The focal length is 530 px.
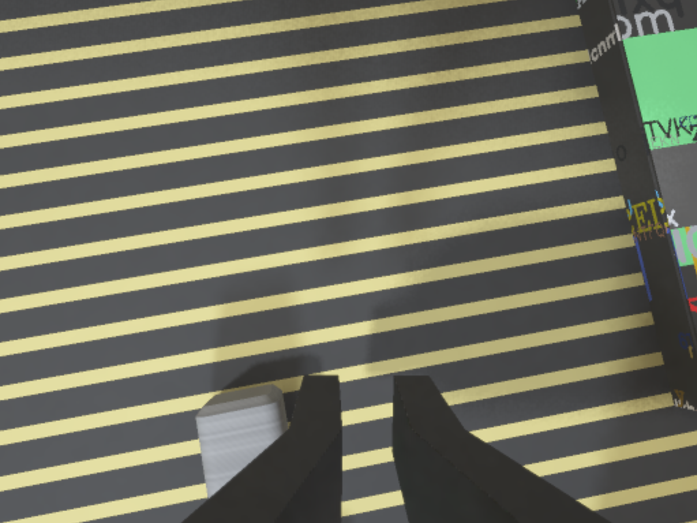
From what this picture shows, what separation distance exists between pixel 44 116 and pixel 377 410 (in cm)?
16.0

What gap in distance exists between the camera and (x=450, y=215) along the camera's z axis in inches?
7.81

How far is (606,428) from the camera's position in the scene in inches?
7.70

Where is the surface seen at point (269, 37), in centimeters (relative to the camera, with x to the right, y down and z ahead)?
(-3.0, -8.5, 19.9)

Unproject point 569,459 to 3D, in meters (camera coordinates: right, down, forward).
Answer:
(0.078, 0.070, 0.193)

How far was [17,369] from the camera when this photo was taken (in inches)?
7.05

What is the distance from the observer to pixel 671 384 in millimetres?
198

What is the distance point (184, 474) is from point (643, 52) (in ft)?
0.712

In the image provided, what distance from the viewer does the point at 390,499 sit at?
18.6cm

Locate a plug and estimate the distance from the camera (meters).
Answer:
(238, 430), 0.155 meters

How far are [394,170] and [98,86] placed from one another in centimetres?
11.4

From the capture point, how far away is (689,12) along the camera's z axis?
7.64 inches

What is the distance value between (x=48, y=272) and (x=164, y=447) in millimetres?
73

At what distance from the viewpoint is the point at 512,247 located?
199mm

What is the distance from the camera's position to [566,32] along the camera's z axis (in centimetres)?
21.0
